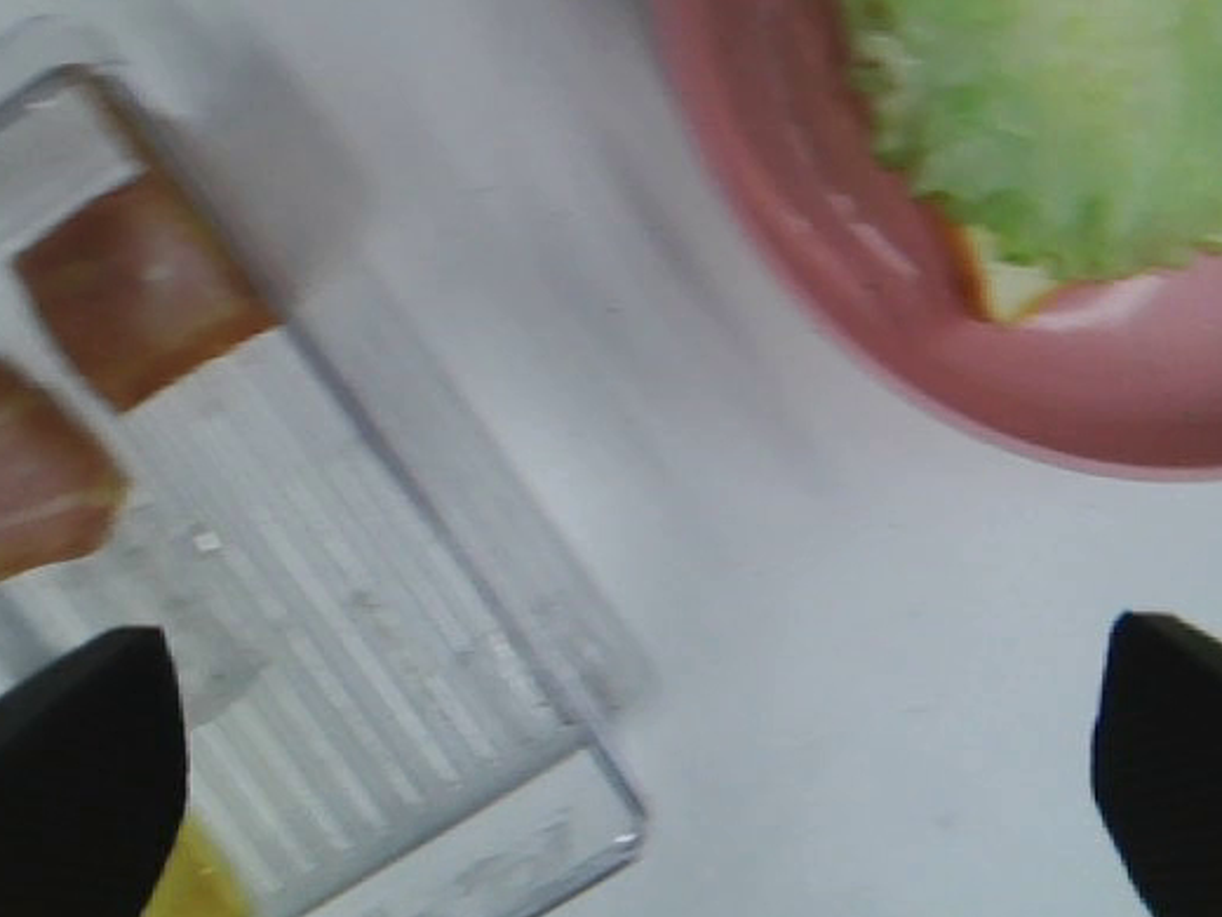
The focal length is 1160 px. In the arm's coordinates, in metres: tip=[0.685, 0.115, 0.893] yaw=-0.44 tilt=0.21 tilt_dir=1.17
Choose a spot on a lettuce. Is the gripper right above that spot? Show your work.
Lettuce: pixel (1115, 76)
Where the gripper would land: (633, 428)
Offset right in the image ~ 0.099 m
Offset up in the image ~ 0.081 m
Image right, in the arm's axes = (cos(yaw), sin(yaw)) = (cos(-0.44), sin(-0.44)) = (0.905, -0.426)
Image up, in the arm's axes = (-sin(yaw), cos(yaw)) = (0.426, 0.905)
Move = offset right * image right + offset up * image up = 0.099 * (0.905, -0.426) + 0.081 * (0.426, 0.905) = (0.124, 0.031) m
Target = tip + move = (0.685, 0.115) + (0.124, 0.031) = (0.809, 0.146) m
Distance to move = sqrt(0.124**2 + 0.031**2) = 0.128 m
Lined up (within 0.02 m)? 0.128 >= 0.02, so no
